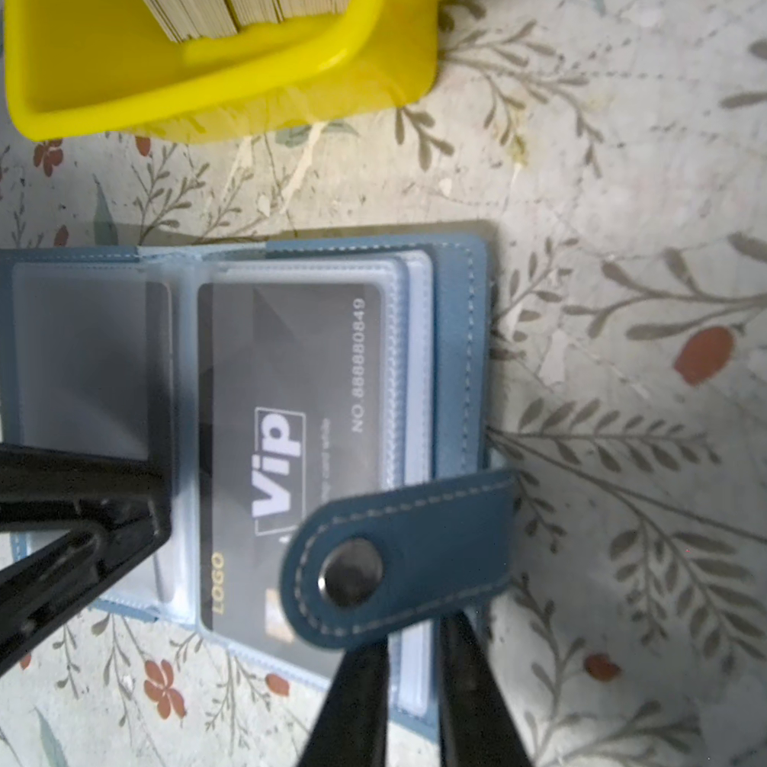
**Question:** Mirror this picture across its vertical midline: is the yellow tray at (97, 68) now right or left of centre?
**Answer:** right

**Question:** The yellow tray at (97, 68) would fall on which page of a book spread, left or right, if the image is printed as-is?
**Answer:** left

